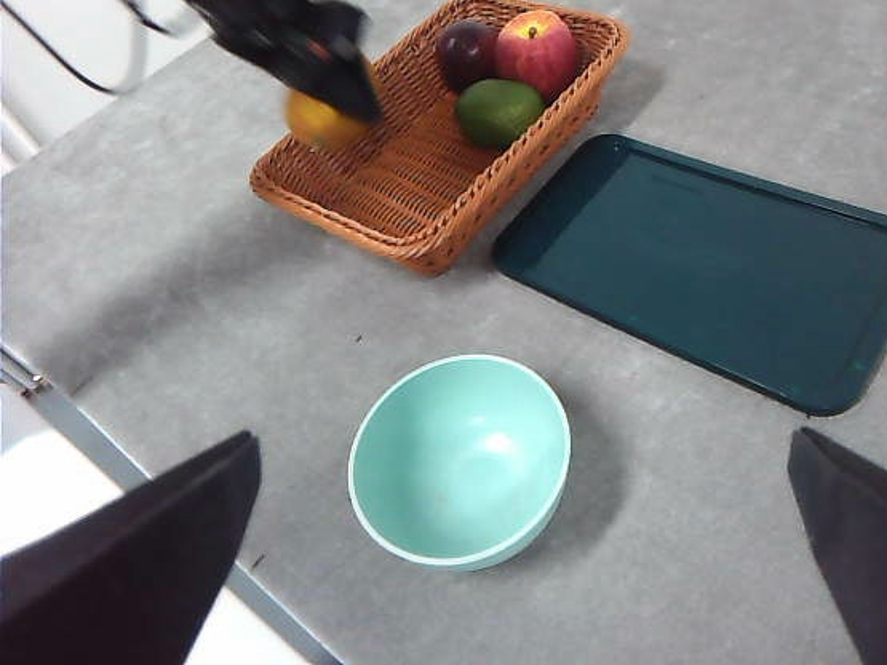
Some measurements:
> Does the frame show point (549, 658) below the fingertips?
Yep.
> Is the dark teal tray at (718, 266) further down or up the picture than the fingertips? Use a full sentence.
In the picture, the dark teal tray at (718, 266) appears further up.
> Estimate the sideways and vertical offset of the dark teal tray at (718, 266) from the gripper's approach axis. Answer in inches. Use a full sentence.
The sideways and vertical offset from the gripper's axis to the dark teal tray at (718, 266) is 5.2 inches to the right and 3.8 inches down.
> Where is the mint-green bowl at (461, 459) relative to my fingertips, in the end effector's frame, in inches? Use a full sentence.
In the gripper's own frame, the offset from the fingertips to the mint-green bowl at (461, 459) is 1.5 inches to the left, 7.3 inches down and 10.3 inches forward.
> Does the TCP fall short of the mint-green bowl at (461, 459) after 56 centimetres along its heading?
nope
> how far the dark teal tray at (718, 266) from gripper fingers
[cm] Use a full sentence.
The gap from the gripper tips to the dark teal tray at (718, 266) is around 39.4 centimetres.
